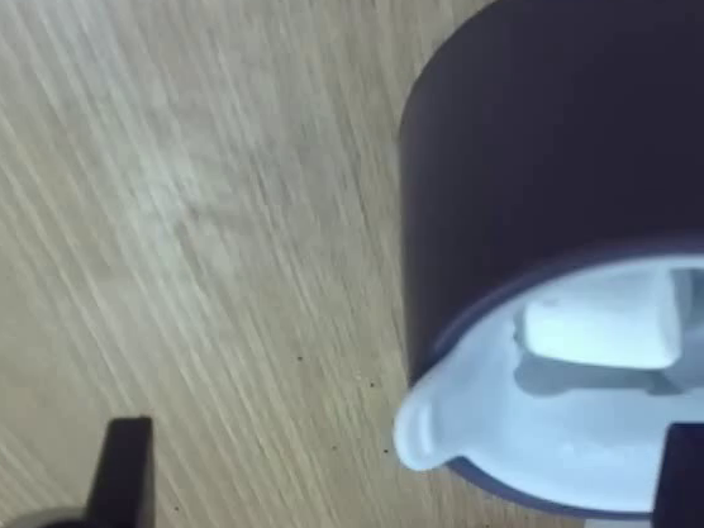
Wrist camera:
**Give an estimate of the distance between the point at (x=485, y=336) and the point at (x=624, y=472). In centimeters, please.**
Around 5.6 cm.

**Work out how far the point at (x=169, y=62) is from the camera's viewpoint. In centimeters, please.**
22.9 cm from the camera.

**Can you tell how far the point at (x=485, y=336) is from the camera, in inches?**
The camera is 7.0 in from the point at (x=485, y=336).

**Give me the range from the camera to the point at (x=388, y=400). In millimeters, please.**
Close to 322 mm.

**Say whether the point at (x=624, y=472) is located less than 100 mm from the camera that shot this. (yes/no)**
No

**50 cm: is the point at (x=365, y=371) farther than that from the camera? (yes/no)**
No

